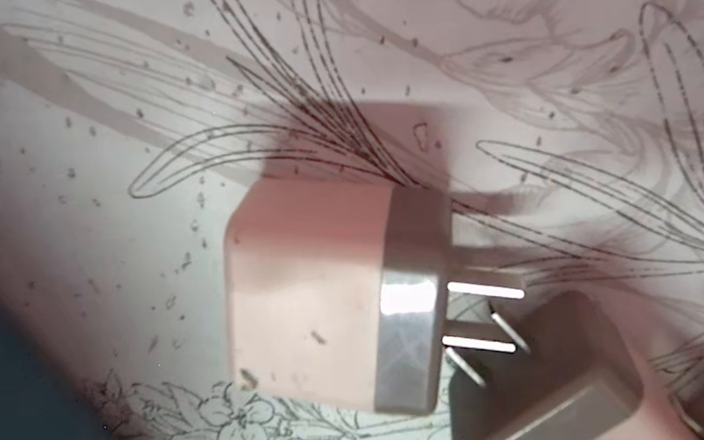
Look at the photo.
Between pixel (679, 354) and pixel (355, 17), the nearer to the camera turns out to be pixel (355, 17).
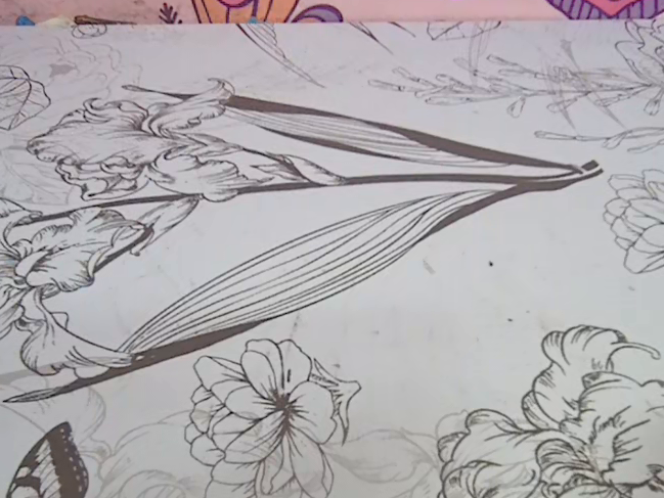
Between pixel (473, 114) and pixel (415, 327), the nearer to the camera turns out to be pixel (415, 327).
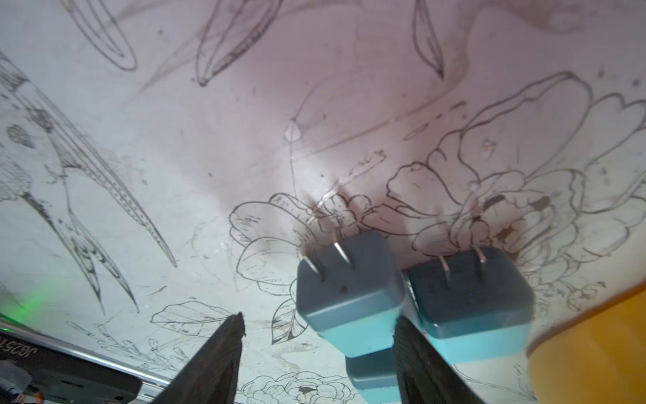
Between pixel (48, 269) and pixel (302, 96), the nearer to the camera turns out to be pixel (302, 96).
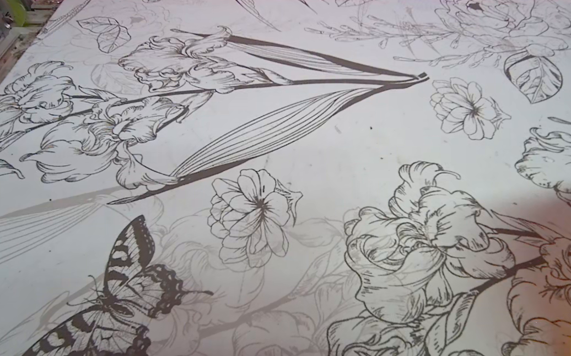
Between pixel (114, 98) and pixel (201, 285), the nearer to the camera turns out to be pixel (201, 285).
